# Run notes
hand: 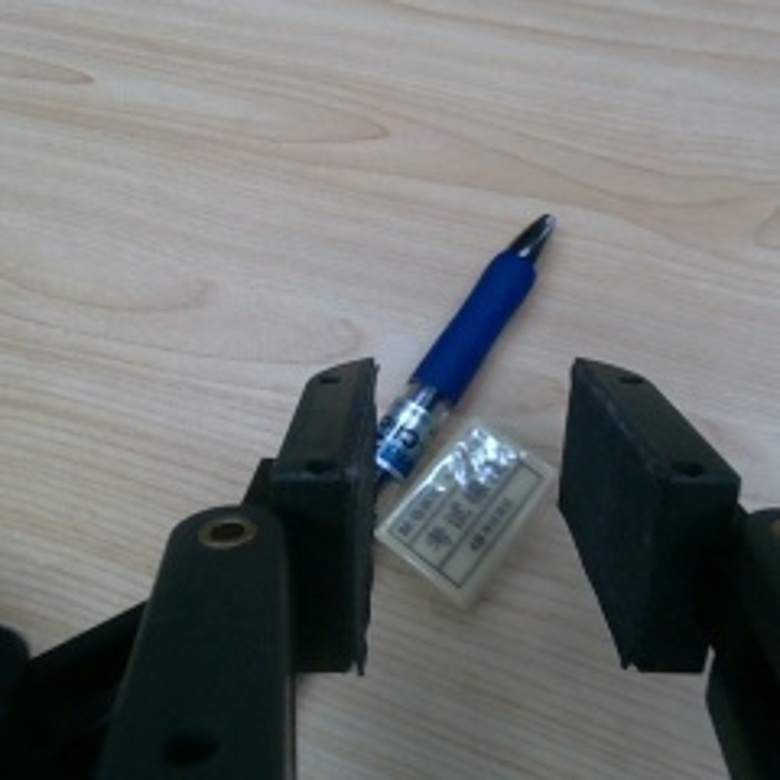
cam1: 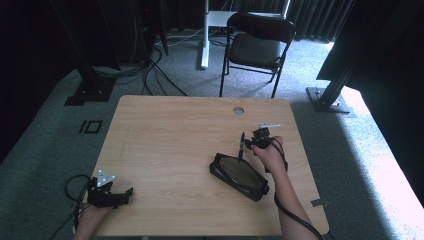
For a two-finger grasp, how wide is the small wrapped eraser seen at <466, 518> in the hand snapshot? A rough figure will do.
0.02 meters
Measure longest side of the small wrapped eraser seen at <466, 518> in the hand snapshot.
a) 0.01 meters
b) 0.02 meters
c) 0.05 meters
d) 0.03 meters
d
